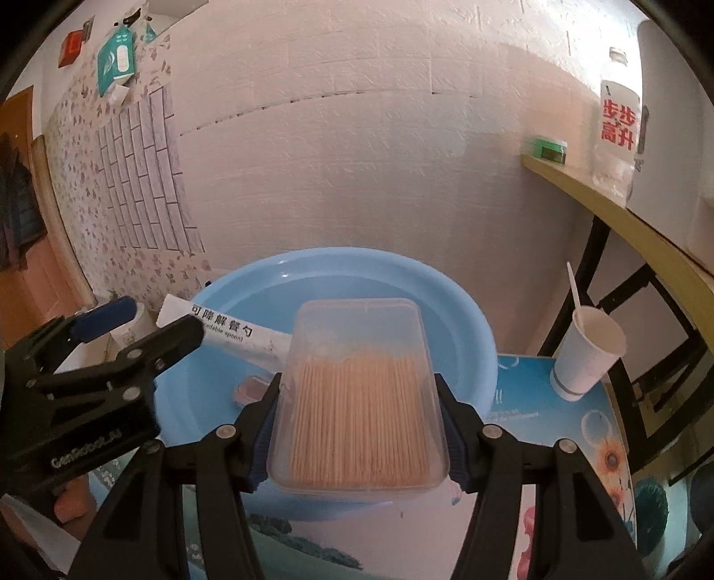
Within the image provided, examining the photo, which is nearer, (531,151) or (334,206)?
(531,151)

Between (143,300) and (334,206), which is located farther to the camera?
(143,300)

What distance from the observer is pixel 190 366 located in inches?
7.45

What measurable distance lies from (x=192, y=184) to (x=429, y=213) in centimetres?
68.2

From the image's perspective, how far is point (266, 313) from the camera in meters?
0.280

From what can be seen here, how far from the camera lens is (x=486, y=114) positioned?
39.4cm

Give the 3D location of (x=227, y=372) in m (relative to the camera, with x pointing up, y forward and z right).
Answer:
(-0.063, 0.232, -0.124)

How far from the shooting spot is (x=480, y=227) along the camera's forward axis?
21.65 inches

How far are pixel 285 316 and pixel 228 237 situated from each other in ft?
1.947

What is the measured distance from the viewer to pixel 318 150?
0.532m

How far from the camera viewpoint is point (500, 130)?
0.405 metres

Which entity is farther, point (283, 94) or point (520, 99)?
point (283, 94)

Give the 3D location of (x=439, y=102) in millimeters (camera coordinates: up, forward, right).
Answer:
(398, 408, 160)

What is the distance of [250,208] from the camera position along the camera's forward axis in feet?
2.181

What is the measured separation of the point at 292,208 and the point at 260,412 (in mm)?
634

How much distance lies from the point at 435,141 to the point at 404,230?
0.719ft

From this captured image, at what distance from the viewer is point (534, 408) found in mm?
222

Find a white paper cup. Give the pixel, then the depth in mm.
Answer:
(588, 352), 181 mm
